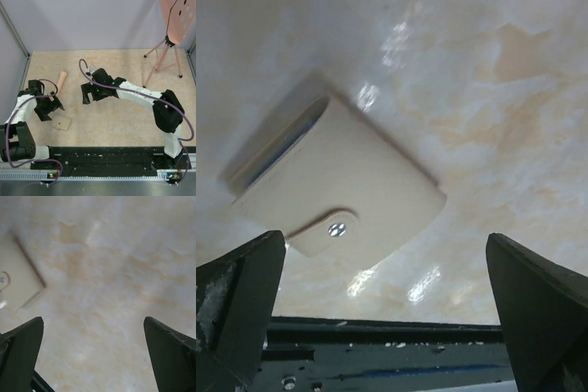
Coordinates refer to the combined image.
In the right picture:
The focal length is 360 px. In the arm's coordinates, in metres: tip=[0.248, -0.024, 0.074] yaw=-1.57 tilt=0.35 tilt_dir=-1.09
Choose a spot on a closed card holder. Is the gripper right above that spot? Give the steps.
Closed card holder: pixel (345, 184)
Going straight down, the gripper lands at: (354, 175)
Error right in the picture ≈ -0.006 m
Error up in the picture ≈ -0.004 m
Picture right, in the arm's axes = (cos(yaw), sin(yaw)) = (cos(-1.57), sin(-1.57)) = (0.001, -1.000)
Picture up, in the arm's axes = (-sin(yaw), cos(yaw)) = (1.000, 0.001)
Move = error right × picture right + error up × picture up = -0.006 × (0.001, -1.000) + (-0.004) × (1.000, 0.001) = (-0.004, 0.006) m
New position = tip + move = (0.248, -0.024) + (-0.004, 0.006) = (0.244, -0.018) m
Length of the move = √((-0.004)² + 0.006²) = 0.007 m
Lined up (within 0.02 m)? 0.007 < 0.02, so yes
